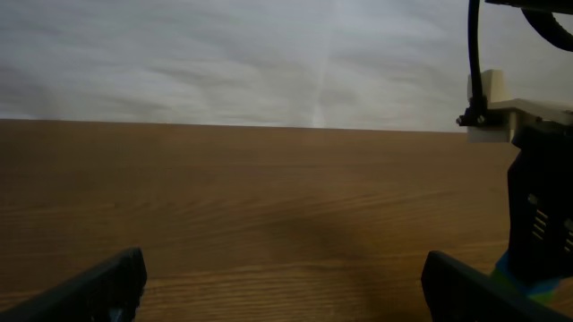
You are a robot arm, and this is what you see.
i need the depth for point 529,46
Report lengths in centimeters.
70.2 centimeters.
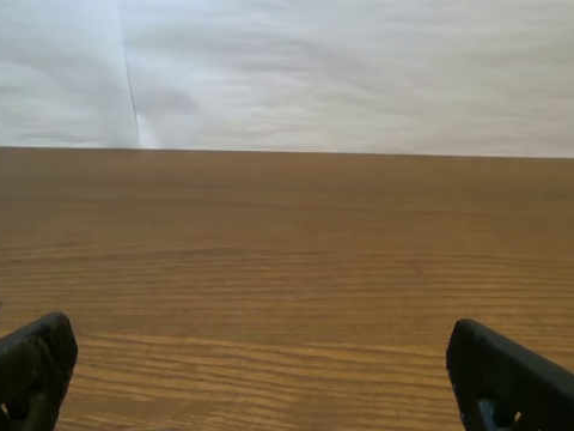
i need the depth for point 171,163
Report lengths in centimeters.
58.8 centimeters.
